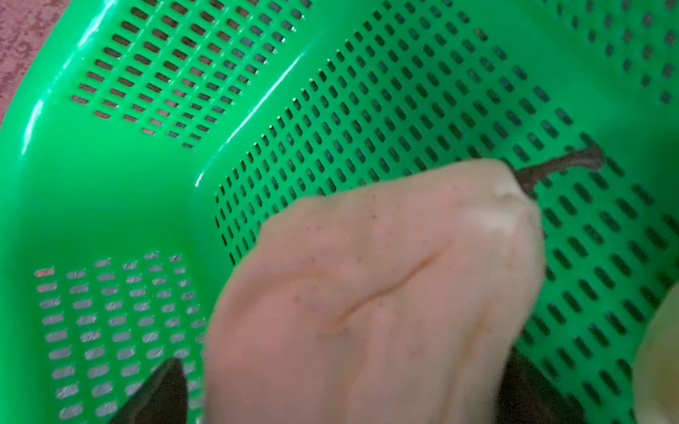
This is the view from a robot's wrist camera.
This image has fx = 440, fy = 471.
### What's the range from the camera to the cream bumpy fruit at column 376, row 296, in cm?
8.8 cm

### Estimate the real-world distance between the spot at pixel column 651, row 308 and the cream bumpy fruit at column 376, row 296. Give it in cm.
10.9 cm

### How far away does the spot at pixel column 145, row 418 sit from the point where this was shot, in cm?
8.5 cm

### Say how far the spot at pixel column 482, row 15 is from the spot at pixel column 427, row 156. Give it in cm.
6.1 cm

### please estimate depth for the spot at pixel column 651, row 308
Give it in cm.
14.5 cm

### How far into the scene is the spot at pixel column 427, row 156, counting from the camera, in cm?
18.5 cm

### The spot at pixel column 318, row 264 or the spot at pixel column 178, row 46, which one's closer?
The spot at pixel column 318, row 264

